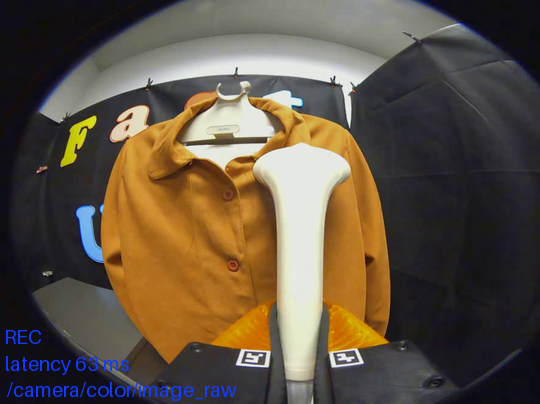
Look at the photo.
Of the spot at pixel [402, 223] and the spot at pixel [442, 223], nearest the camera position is the spot at pixel [442, 223].
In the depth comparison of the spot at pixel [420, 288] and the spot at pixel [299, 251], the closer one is the spot at pixel [299, 251].
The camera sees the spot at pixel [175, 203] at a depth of twenty-six centimetres.
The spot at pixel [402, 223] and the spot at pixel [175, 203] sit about seventy-two centimetres from each other.
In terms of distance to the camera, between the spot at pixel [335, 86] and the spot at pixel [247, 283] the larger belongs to the spot at pixel [335, 86].
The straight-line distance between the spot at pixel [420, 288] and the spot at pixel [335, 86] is one hundred thirty-five centimetres.
